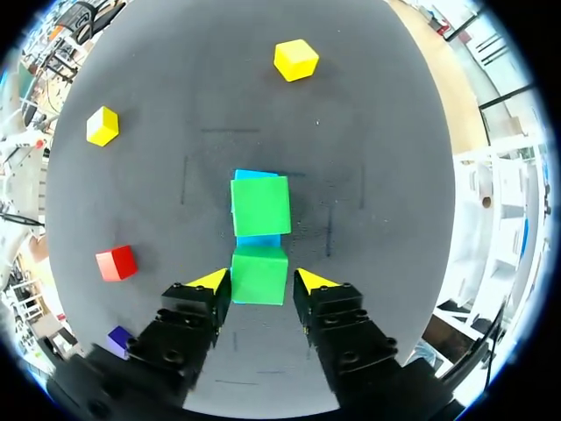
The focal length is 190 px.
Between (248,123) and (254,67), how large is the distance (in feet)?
0.224

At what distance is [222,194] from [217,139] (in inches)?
1.90

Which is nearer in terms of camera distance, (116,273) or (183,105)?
(116,273)

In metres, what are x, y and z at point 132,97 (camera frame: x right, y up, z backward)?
(-0.160, 0.126, -0.146)

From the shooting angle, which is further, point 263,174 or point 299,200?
point 299,200

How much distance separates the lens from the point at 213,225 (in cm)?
14.9

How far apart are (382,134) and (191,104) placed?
0.190 meters

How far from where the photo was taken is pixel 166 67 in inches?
5.78

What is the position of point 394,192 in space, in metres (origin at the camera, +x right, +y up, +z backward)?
(0.122, 0.012, -0.151)

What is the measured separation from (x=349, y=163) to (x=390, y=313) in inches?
6.98

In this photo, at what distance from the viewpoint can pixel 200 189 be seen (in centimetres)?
14.9

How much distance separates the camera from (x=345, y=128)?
151 mm

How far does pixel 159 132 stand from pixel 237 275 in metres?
0.152

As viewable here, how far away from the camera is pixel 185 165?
148mm

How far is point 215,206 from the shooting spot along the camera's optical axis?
0.149 meters

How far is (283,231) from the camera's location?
0.308 ft

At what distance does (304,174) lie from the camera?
150 mm

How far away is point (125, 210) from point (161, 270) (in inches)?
2.79

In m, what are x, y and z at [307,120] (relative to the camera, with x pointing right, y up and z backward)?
(0.034, 0.074, -0.150)

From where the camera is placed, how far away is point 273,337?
15.0cm
